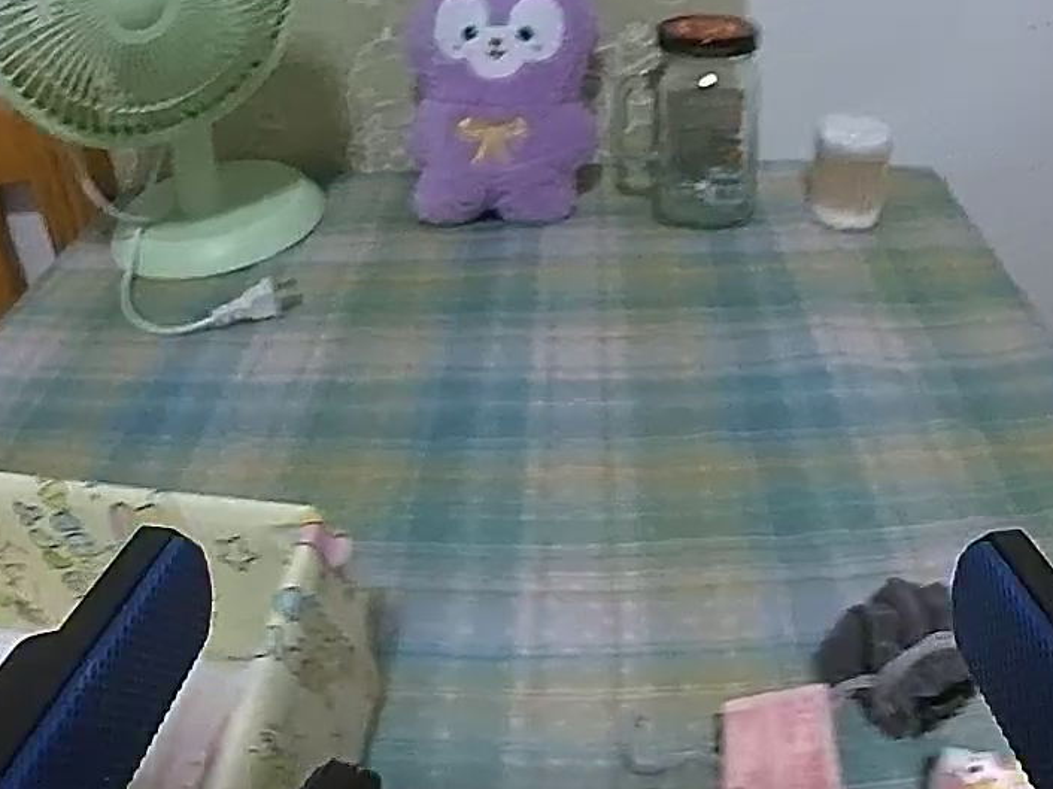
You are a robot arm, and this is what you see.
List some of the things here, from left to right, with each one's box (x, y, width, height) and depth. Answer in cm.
1. glass jar: [617, 13, 141, 215], 62.7 cm
2. white plastic cup: [805, 113, 85, 118], 62.5 cm
3. gray cloth: [814, 577, 160, 160], 29.0 cm

